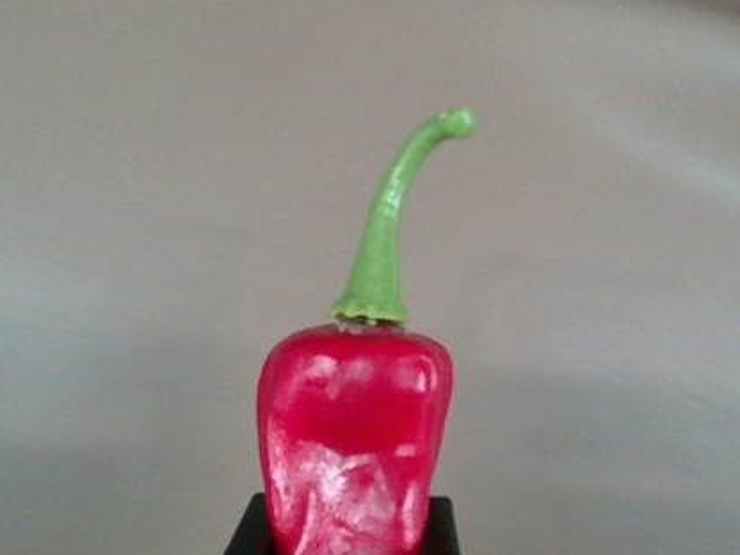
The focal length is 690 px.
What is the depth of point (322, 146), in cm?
29.8
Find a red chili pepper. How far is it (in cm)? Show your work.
Pixel: (353, 447)
Edge pixels: (257, 407), (445, 420)
Span in the image = sqrt((445 - 257)**2 + (420 - 407)**2) = 188 px
True span ~ 3.5 cm
Distance = focal length * true span / span in the image = 690 * 3.5 / 188 = 12.8 cm
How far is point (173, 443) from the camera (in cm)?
27.8
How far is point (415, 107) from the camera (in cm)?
30.4
